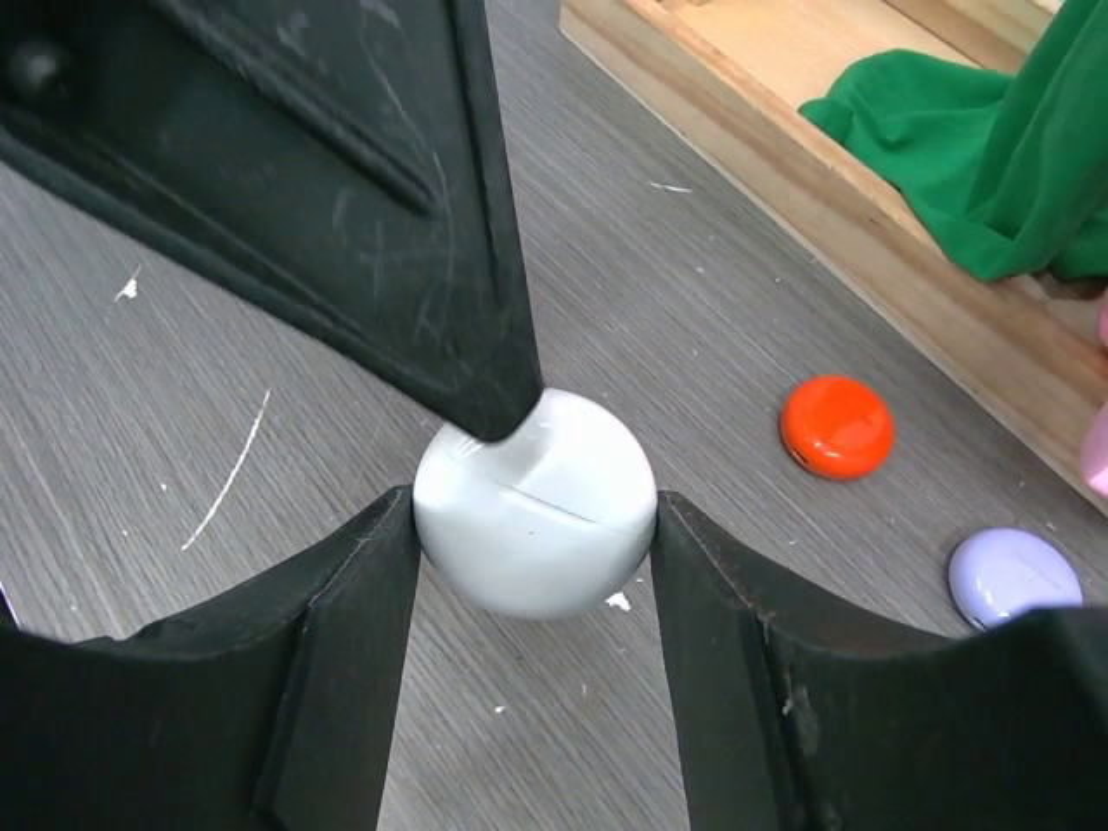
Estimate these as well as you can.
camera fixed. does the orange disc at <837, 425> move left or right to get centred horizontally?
left
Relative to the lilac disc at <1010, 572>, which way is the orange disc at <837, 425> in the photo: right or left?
left
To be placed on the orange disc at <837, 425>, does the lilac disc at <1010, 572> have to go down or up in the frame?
up
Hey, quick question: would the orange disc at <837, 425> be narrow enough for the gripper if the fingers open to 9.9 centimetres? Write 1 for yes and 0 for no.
1
